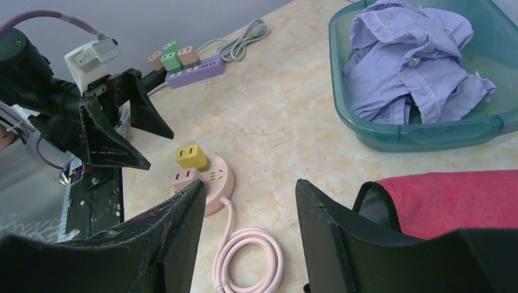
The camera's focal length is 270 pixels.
toward the yellow plug, the camera-relative depth direction for the socket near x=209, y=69: closer
Looking at the image, the yellow plug is positioned relative to the socket in this vertical direction: down.
